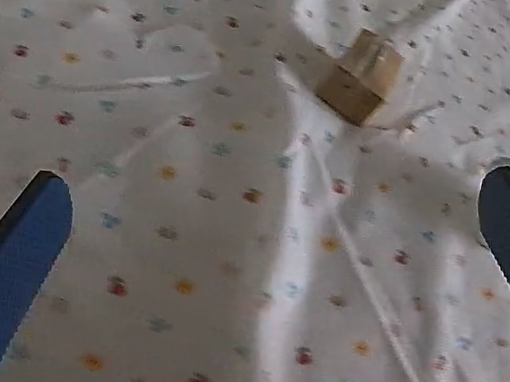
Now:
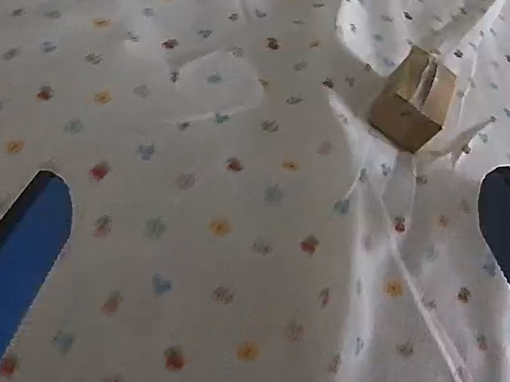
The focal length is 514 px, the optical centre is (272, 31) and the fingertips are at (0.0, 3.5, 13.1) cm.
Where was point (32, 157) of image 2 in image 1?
[5, 103]
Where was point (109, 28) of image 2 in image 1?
[82, 1]
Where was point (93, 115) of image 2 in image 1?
[62, 72]
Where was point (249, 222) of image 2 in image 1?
[196, 172]
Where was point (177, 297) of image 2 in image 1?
[125, 232]
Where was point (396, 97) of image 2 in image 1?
[340, 70]
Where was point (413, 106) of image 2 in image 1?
[355, 78]
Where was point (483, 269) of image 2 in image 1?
[423, 235]
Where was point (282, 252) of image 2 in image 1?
[225, 200]
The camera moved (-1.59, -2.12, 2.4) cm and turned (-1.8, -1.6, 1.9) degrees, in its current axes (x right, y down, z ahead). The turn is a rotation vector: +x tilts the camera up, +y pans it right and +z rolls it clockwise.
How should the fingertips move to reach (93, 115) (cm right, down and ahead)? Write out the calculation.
Same point in image 1: (62, 72)
Lens distortion: large, but it mostly cancels out here
Corrected for the turn = (62, 72) rotated by (1.8, 1.6, -1.9) degrees = (80, 62)
Disparity in y = 62 - 115 = -53 px
Pixels from centre = 62 - 31 = 31 px
Depth = (focal length × move down - pixels from centre × move ahead) / disparity = (514 × (-2.12) - 31 × 2.4) / (-53) = (-1089.68 - 74.4) / (-53) = -1164.08 / (-53) = 22.0 cm
Right of the camera ≈ -8.0 cm
Down from the camera ≈ 3.8 cm
Offset = (right, down, depth) - fingertips = (-8.0, 3.8, 22.0) - (0.0, 3.5, 13.1) = (-8.0, 0.3, 8.9) cm
Would closing now pinch that exact spot? no
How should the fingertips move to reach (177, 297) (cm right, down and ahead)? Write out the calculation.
Same point in image 1: (125, 232)
Lens distortion: too large to triangulate
Estimated depth ≈ 16.4 cm
Right of the camera ≈ -3.4 cm
Down from the camera ≈ 9.6 cm
Offset = (right, down, depth) - fingertips = (-3.4, 9.6, 16.4) - (0.0, 3.5, 13.1) = (-3.4, 6.1, 3.3) cm
Would closing now pinch that exact spot? no
